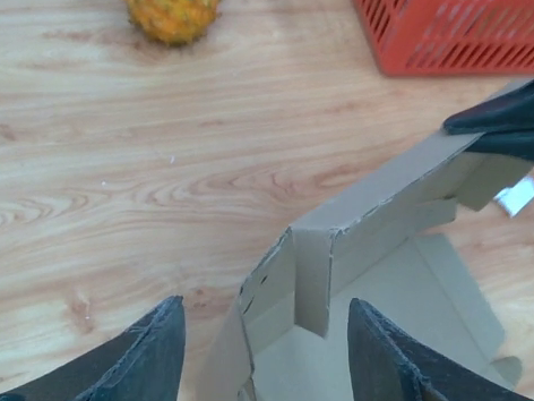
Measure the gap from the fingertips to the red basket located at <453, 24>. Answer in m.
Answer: 0.44
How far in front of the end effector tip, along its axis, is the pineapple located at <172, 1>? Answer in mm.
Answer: 366
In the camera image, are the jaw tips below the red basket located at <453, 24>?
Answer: yes
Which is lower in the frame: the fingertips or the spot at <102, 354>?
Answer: the spot at <102, 354>
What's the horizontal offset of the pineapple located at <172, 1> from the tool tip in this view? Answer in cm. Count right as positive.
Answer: -9
